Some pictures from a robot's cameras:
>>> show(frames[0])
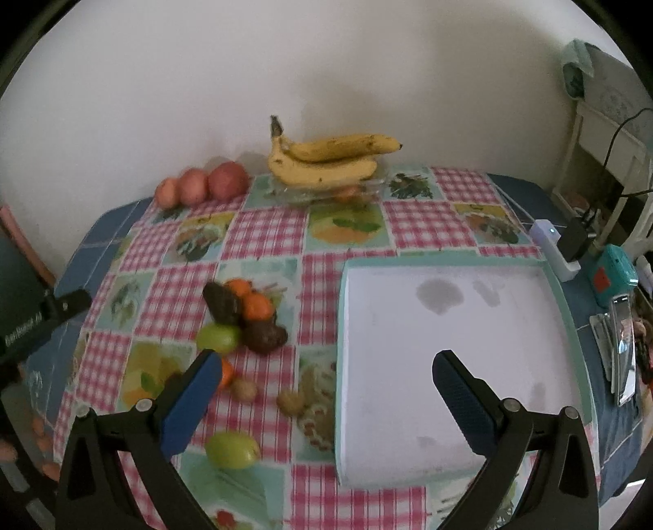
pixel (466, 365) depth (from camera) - 21.6 cm
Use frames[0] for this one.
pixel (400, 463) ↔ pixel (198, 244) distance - 39.7 cm
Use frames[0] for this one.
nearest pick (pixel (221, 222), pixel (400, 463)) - pixel (400, 463)
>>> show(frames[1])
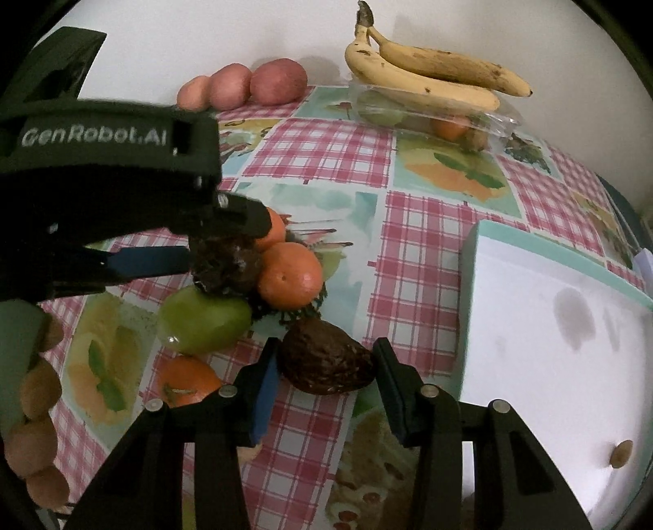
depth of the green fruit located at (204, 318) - 10.8 cm
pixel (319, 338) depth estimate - 10.0 cm
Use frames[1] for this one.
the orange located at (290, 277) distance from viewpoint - 11.8 cm
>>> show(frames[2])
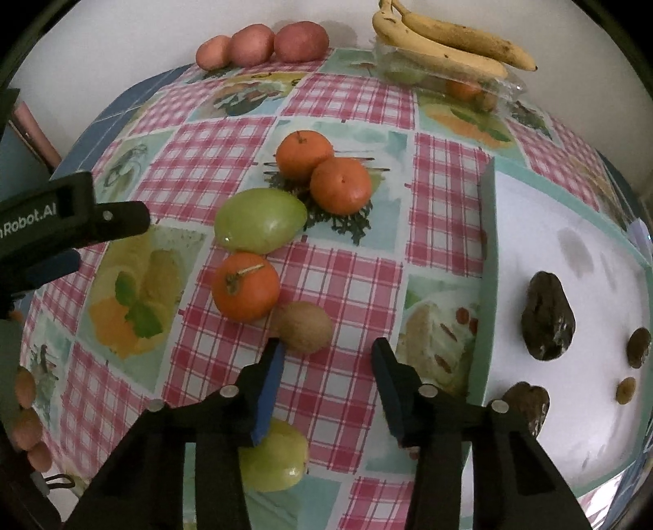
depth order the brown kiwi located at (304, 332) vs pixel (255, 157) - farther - pixel (255, 157)
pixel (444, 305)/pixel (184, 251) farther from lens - pixel (184, 251)
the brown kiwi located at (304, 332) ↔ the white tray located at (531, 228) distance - 18.0 cm
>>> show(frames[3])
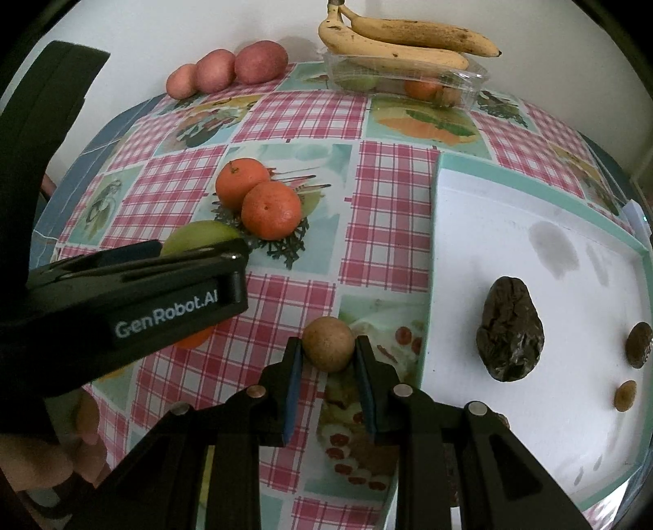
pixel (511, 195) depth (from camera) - 13.7 cm
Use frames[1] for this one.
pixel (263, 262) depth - 12.1 cm
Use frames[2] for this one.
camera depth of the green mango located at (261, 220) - 12.1 cm
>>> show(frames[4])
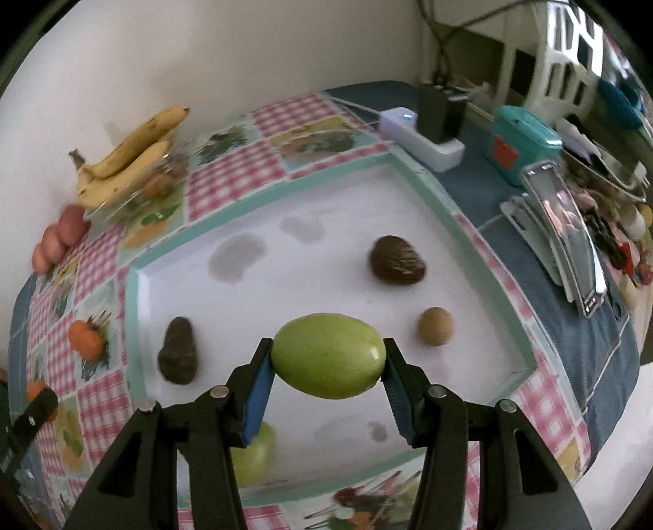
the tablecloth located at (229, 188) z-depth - 25.7 cm
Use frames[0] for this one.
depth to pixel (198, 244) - 36.3 cm
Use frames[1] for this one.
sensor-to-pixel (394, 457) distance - 9.9 cm
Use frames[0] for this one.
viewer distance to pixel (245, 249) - 34.2 cm
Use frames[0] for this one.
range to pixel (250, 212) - 40.4 cm
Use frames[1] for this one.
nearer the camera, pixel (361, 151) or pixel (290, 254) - pixel (290, 254)
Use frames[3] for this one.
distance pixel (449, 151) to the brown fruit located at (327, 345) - 17.8 cm
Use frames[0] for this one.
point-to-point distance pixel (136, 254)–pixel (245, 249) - 24.6 cm
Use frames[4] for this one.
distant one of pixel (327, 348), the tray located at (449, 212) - the tray located at (449, 212)
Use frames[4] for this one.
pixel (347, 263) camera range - 20.0 cm
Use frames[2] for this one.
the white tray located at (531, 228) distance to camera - 14.0 cm
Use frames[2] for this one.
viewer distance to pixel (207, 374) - 12.3 cm
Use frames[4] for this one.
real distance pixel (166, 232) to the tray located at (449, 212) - 29.0 cm
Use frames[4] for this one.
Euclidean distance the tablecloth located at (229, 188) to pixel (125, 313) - 17.5 cm
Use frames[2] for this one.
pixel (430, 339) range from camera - 12.5 cm
